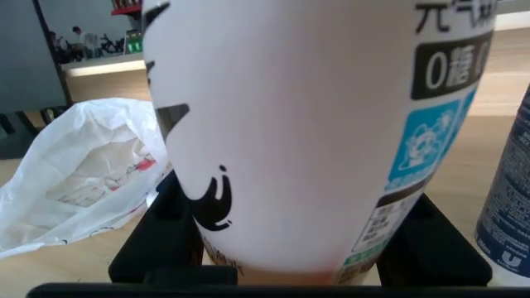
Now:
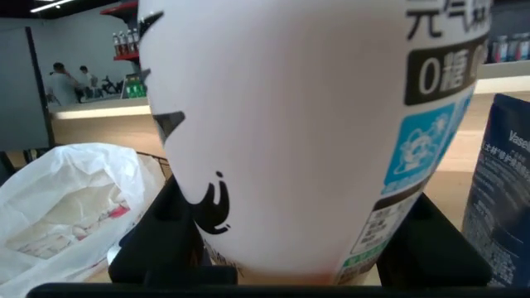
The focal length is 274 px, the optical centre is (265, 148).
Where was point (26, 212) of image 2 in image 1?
[58, 166]
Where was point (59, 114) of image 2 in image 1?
[72, 71]
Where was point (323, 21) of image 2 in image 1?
out of view
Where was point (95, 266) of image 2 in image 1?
[134, 211]
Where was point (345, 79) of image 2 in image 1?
out of view
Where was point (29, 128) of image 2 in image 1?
[45, 87]
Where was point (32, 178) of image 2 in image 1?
[59, 134]
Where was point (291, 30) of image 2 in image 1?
out of view
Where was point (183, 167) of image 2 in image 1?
on the gripper
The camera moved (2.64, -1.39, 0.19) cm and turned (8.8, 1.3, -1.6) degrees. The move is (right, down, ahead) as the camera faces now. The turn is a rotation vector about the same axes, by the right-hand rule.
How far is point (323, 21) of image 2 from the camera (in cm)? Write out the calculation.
In image 1: out of view, so can't triangulate
Depth ≈ 4.2 cm
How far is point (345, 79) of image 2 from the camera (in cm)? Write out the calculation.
In image 1: out of view, so can't triangulate
Depth ≈ 4.5 cm
